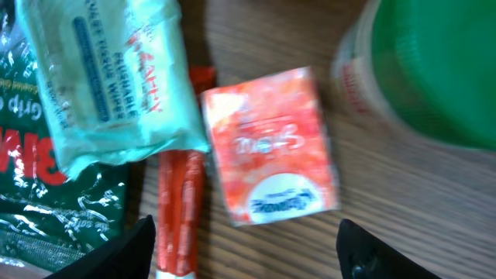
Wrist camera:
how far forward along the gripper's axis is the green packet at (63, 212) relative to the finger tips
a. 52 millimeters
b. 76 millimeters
a. 52 millimeters
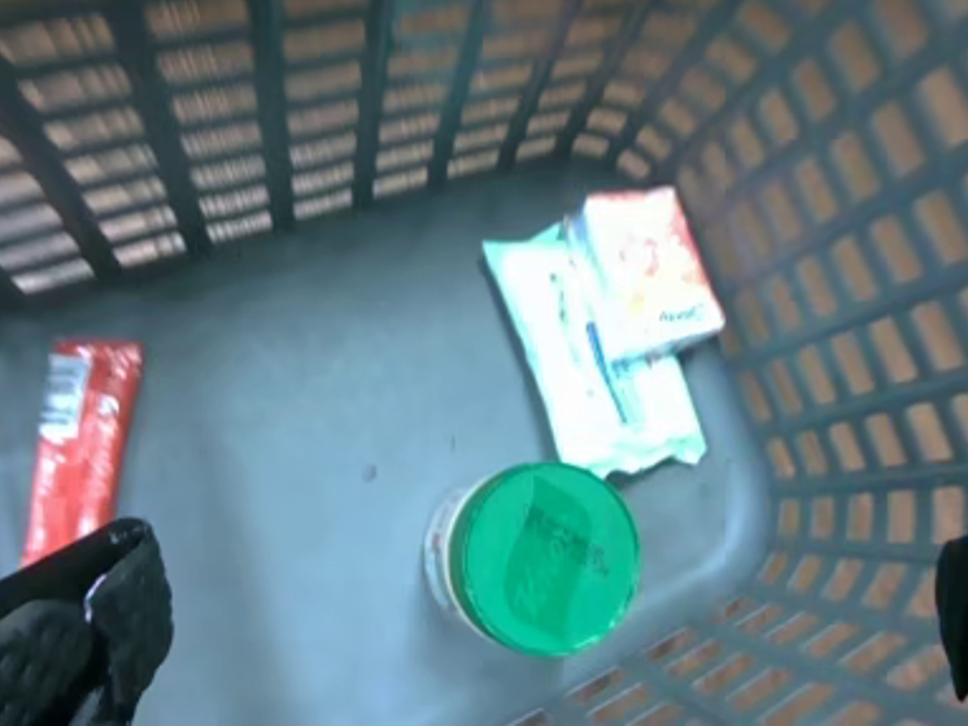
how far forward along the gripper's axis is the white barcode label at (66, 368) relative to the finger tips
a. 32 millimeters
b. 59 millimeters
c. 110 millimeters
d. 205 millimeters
d. 205 millimeters
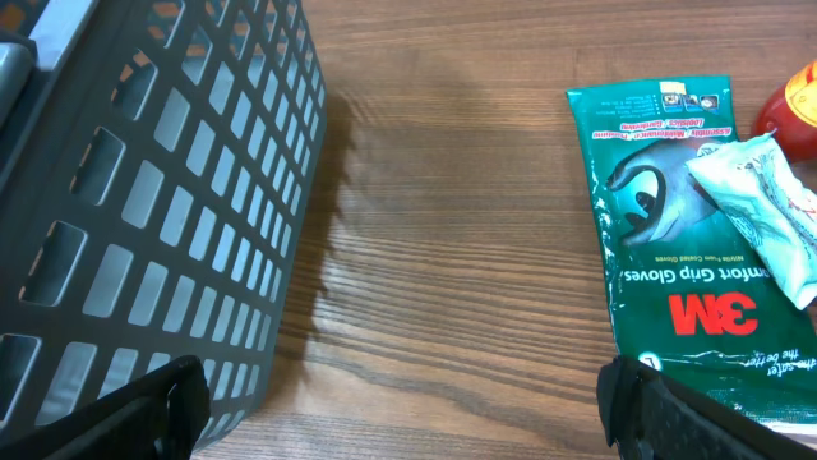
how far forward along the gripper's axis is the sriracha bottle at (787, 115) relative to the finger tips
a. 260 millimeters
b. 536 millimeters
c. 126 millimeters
a. 260 millimeters
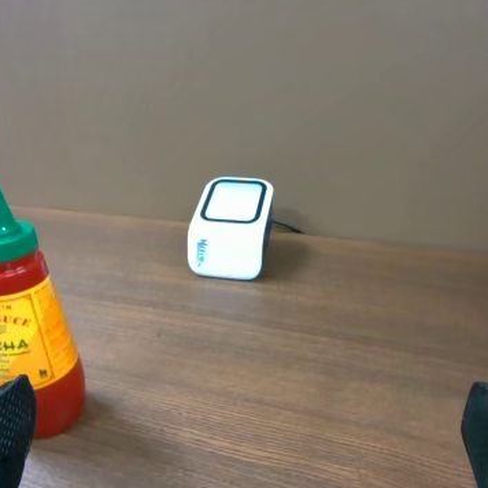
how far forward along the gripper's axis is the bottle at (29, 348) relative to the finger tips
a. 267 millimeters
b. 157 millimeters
b. 157 millimeters
